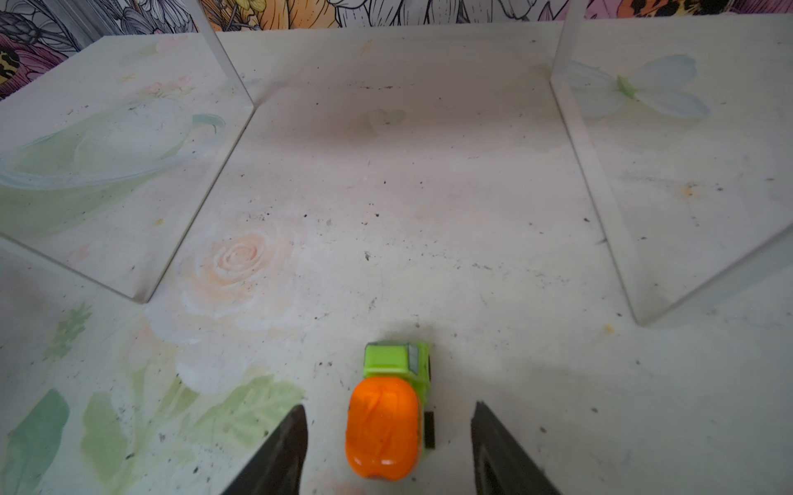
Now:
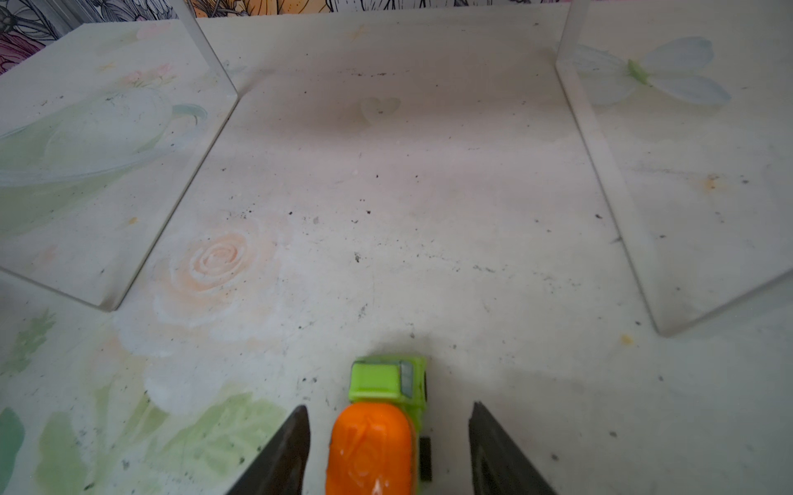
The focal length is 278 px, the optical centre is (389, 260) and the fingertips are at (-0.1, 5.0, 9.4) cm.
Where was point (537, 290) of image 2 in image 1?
[529, 285]
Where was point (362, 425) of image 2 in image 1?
[376, 394]
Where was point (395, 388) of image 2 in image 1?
[404, 365]
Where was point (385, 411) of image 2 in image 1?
[396, 383]
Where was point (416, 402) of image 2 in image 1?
[421, 380]
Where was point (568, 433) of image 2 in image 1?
[555, 410]
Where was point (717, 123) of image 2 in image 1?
[696, 135]
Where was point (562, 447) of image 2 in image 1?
[550, 421]
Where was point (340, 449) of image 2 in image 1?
[357, 414]
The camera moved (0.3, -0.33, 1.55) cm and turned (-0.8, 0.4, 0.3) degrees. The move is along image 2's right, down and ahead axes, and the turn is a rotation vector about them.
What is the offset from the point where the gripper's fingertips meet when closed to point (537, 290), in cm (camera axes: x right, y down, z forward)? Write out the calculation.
In image 1: (529, 285)
Lens distortion: small
Corrected for the turn = (529, 285) rotated by (0.8, -0.4, -0.3) degrees = (527, 280)
Disparity in x = 527 − 537 = -10 px
Pixels from centre = 527 − 389 = 138 px
Depth = (focal length × move right − pixels from centre × move ahead) ÷ disparity = (278 × 0.3 − 138 × 1.55) ÷ (-10) = (83.4 − 213.9) ÷ (-10) = -130.5 ÷ (-10) = 13.1 cm
Right of the camera = (x − centre x) × depth ÷ focal length = (537 − 389) × 13.1 ÷ 278 = 7.0 cm
Down from the camera = (y − centre y) × depth ÷ focal length = (290 − 260) × 13.1 ÷ 278 = 1.4 cm
Offset = (right, down, depth) − fingertips = (7.0, 1.4, 13.1) − (-0.1, 5.0, 9.4) = (7.1, -3.6, 3.7) cm
If I closed now, would that point be between the fingertips? no
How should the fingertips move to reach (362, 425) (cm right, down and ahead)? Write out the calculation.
In image 1: (376, 394)
Lens distortion: small
Corrected for the turn = (376, 394) rotated by (0.8, -0.4, -0.3) degrees = (375, 389)
Disparity in y = 389 − 425 = -36 px
Pixels from centre = 389 − 260 = 129 px
Depth = (focal length × move down − pixels from centre × move ahead) ÷ disparity = (278 × (-0.33) − 129 × 1.55) ÷ (-36) = (-91.74 − 199.95) ÷ (-36) = -291.69 ÷ (-36) = 8.1 cm
Right of the camera ≈ -0.8 cm
Down from the camera ≈ 4.5 cm
Offset = (right, down, depth) − fingertips = (-0.8, 4.5, 8.1) − (-0.1, 5.0, 9.4) = (-0.7, -0.5, -1.3) cm
If I closed now, would that point be between the fingertips? maybe
